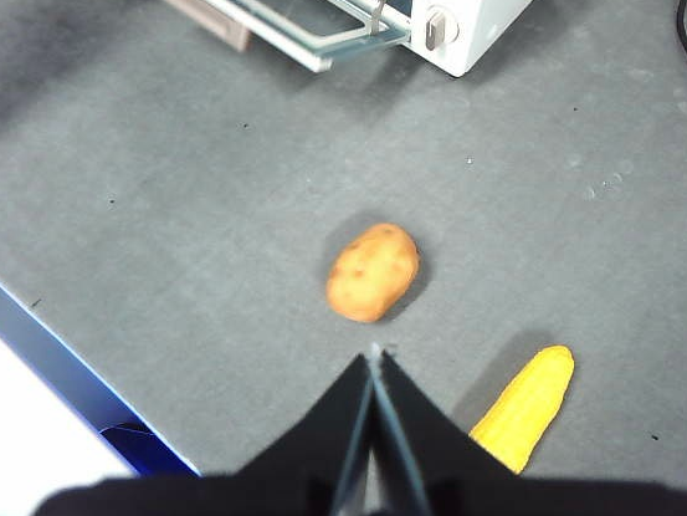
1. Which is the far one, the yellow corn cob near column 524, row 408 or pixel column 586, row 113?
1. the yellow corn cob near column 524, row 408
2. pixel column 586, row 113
2.
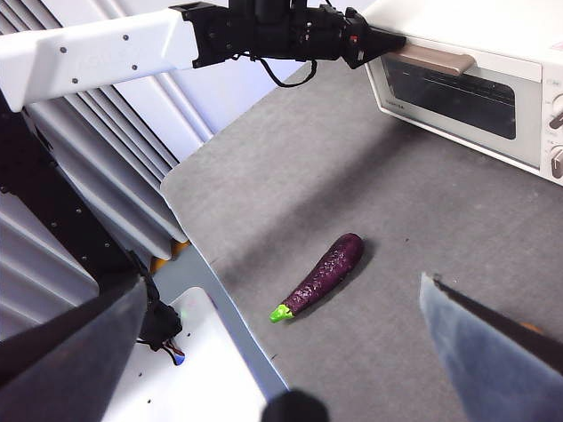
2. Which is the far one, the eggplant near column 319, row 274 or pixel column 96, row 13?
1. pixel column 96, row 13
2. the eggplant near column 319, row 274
1.
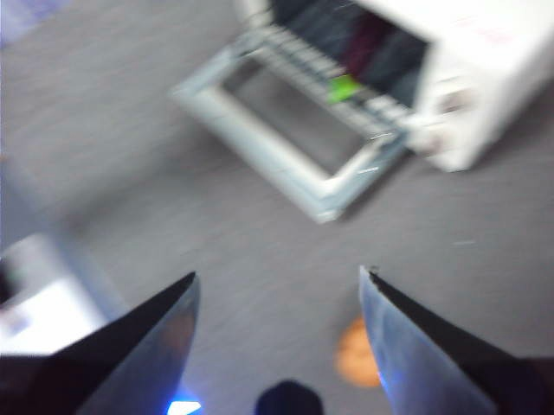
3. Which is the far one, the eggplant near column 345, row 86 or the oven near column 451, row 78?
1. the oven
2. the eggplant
2.
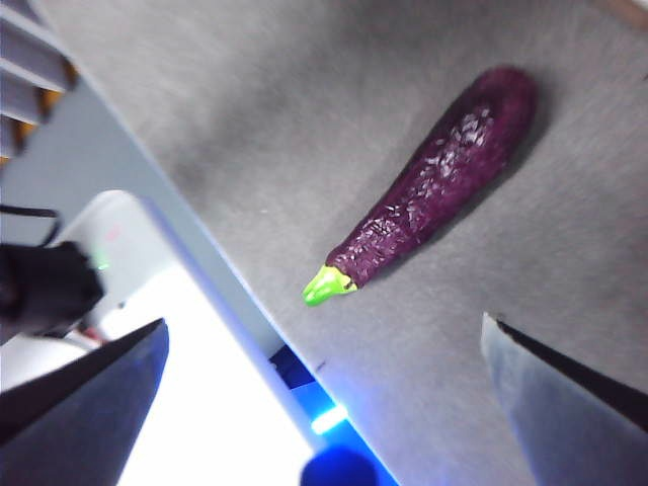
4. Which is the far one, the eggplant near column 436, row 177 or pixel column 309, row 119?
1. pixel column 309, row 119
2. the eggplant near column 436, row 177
1.
